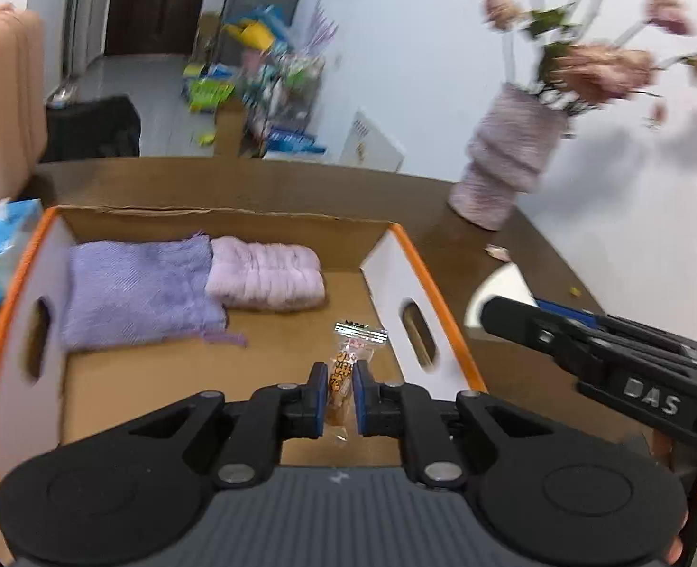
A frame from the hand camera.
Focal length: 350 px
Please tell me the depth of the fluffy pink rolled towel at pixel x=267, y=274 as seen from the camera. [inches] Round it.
11 in

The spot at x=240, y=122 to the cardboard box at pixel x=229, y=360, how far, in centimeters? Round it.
185 cm

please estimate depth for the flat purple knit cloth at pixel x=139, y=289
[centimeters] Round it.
24 cm

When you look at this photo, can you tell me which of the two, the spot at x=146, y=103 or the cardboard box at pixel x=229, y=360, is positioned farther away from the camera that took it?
The spot at x=146, y=103

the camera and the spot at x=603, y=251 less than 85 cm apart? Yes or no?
Yes

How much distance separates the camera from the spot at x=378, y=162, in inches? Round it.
48 in

